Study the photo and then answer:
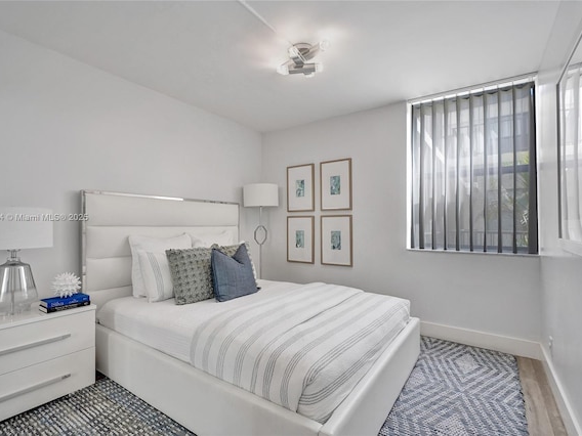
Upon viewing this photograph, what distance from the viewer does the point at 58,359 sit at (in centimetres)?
203

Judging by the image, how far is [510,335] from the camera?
2.93 metres

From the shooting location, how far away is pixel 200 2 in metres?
1.90

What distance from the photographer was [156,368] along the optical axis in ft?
6.37

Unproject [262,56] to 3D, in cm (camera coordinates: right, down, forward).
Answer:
(-23, -132, 251)

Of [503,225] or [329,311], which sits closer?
[329,311]

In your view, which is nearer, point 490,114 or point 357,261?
point 490,114

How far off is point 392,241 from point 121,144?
300cm

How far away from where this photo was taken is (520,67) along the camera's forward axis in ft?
8.97

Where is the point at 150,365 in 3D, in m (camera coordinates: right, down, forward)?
(-0.92, 0.97, 1.98)

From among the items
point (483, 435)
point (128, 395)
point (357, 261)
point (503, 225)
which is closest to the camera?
point (483, 435)

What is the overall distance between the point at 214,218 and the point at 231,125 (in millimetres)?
1306

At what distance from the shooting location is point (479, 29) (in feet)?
7.18

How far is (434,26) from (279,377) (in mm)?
2435

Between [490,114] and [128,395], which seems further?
[490,114]

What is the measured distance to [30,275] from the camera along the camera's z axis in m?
2.05

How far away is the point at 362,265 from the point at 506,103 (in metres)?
2.19

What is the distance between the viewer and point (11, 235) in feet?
6.09

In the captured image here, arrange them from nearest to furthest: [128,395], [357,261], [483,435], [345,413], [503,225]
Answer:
[345,413], [483,435], [128,395], [503,225], [357,261]

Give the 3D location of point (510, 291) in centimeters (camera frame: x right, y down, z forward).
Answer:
(207, 69, 294)

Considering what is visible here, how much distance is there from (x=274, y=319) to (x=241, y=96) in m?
2.44

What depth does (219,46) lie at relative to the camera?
236 centimetres

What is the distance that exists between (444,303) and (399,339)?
1.35m
